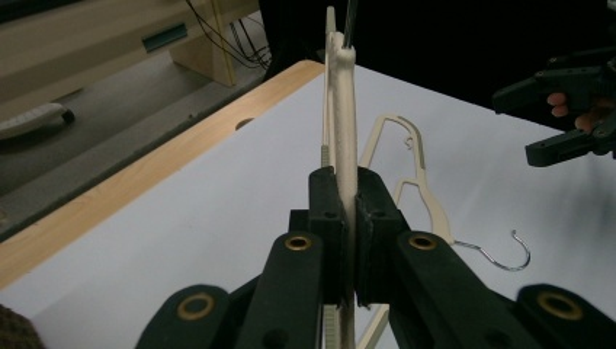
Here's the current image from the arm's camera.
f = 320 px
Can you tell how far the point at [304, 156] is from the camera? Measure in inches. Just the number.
18

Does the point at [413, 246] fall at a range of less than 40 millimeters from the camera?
No.

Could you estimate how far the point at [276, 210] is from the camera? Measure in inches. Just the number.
15

